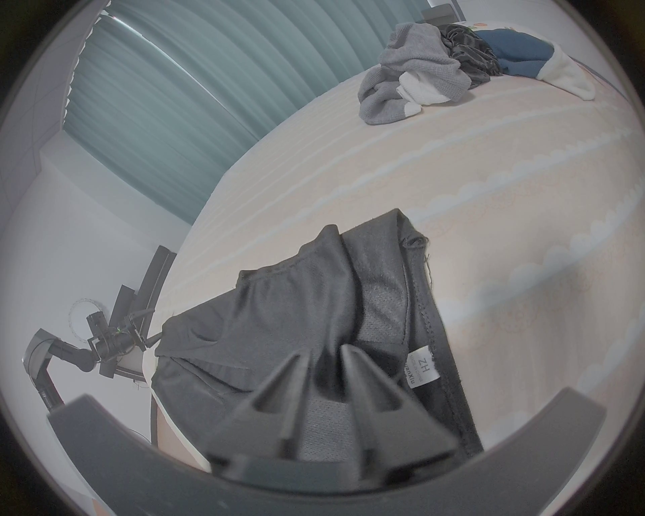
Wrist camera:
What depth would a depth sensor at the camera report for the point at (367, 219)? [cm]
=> 15.5
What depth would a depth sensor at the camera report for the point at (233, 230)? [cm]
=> 36.0
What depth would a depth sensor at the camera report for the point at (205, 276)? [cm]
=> 34.5
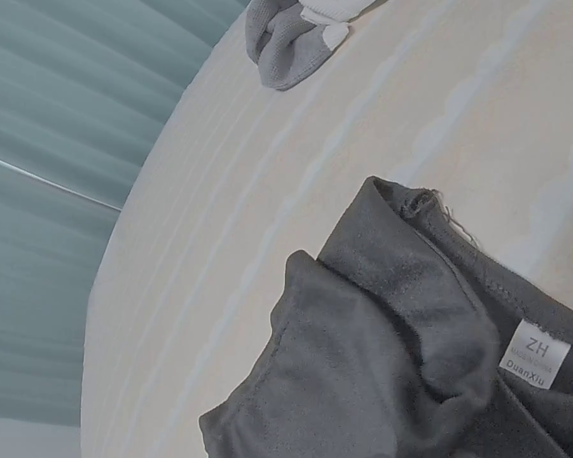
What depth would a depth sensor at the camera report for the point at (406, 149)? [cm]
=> 16.9
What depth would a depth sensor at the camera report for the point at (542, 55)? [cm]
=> 12.1
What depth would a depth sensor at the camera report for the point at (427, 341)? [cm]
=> 11.8
